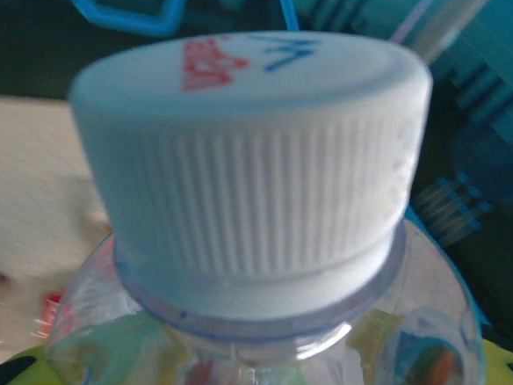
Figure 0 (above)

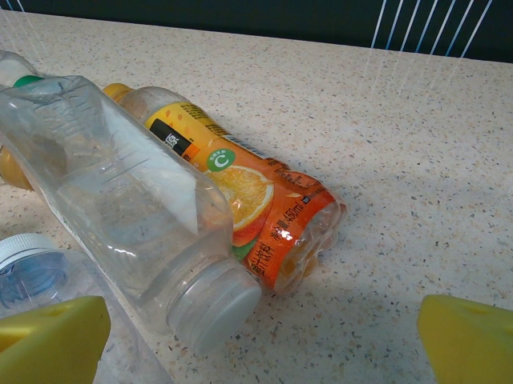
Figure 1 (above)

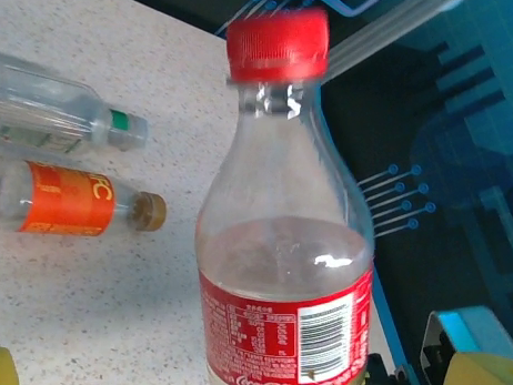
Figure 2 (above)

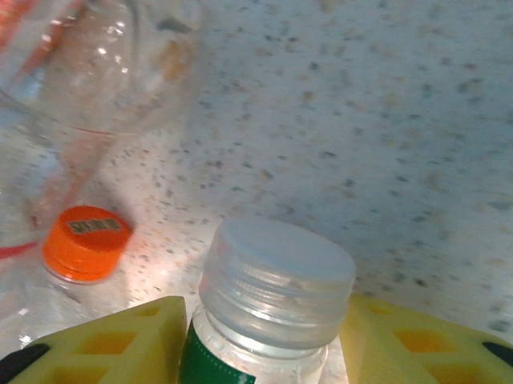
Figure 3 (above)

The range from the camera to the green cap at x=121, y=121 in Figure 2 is 16.7 inches.
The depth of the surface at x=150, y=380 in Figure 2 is 15.6 inches.
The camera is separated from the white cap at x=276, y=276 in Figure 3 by 2.9 inches.
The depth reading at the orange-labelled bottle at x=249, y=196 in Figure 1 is 6.0 inches.
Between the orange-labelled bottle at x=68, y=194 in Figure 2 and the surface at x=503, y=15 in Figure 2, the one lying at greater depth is the surface at x=503, y=15 in Figure 2.
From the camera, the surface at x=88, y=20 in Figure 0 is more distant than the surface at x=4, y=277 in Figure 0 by 5.5 inches.
